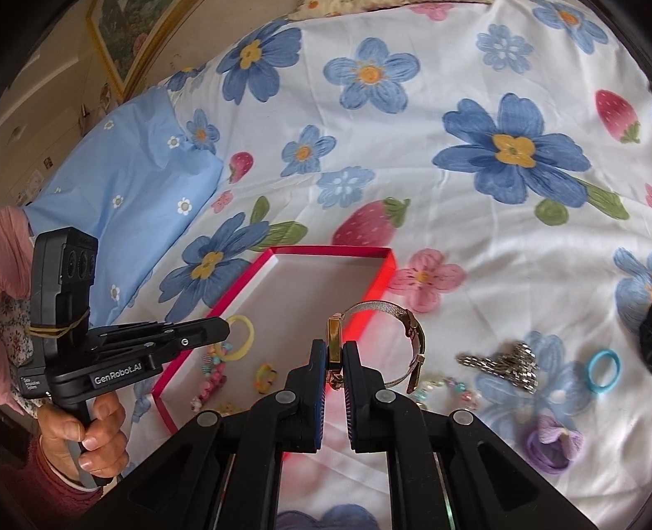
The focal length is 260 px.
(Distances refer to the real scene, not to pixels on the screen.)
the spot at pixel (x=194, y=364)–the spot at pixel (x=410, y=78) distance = 59.5 cm
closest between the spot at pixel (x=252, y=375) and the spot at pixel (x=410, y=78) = the spot at pixel (x=252, y=375)
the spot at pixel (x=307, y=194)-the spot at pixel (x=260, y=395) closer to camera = the spot at pixel (x=260, y=395)
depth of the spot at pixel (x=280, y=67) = 43.6 cm
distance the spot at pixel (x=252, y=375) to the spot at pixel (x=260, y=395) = 2.9 cm
